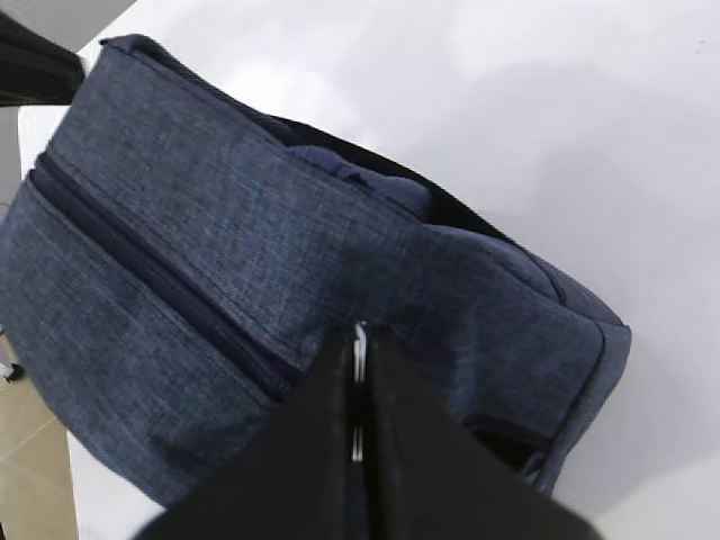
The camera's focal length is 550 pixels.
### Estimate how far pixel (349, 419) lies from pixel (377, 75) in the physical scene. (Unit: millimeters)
372 millimeters

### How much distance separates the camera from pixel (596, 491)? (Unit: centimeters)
24.9 centimeters

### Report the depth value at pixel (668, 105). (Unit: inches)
12.2 inches

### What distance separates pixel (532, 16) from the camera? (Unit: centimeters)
38.3 centimeters

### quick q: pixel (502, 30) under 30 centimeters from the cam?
no

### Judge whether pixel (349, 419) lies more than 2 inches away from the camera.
yes

